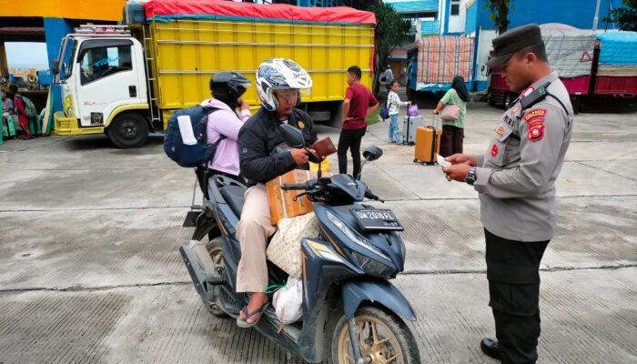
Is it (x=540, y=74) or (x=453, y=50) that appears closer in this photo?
(x=540, y=74)

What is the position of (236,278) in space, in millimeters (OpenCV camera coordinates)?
(-520, 607, 2916)

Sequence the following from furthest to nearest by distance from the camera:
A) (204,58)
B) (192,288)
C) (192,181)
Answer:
1. (204,58)
2. (192,181)
3. (192,288)

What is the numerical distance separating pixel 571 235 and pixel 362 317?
3.76 meters

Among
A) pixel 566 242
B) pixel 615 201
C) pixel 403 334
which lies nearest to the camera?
pixel 403 334

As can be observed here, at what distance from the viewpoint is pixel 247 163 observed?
2.75 meters

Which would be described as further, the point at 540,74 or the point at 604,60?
the point at 604,60

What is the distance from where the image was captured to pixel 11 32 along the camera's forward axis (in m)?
14.5

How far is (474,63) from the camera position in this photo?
24797 mm

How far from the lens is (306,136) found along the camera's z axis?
309 centimetres

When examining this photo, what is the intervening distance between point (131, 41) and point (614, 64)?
54.9 feet

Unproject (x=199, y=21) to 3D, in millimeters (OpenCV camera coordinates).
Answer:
(-2691, -3640, 10461)

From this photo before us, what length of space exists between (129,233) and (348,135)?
142 inches

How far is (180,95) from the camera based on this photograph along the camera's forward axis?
10.7 meters

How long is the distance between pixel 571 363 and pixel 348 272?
1693 mm

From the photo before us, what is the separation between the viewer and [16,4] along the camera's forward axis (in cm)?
1311

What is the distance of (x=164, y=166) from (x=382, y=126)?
7.89 m

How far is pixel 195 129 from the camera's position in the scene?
3.88m

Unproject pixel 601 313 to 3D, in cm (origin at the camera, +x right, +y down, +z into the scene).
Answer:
(211, 98, 345)

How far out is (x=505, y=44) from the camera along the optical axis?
2254 millimetres

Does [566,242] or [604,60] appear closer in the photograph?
[566,242]

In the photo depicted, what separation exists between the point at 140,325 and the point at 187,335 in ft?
1.29

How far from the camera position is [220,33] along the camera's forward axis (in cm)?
1075
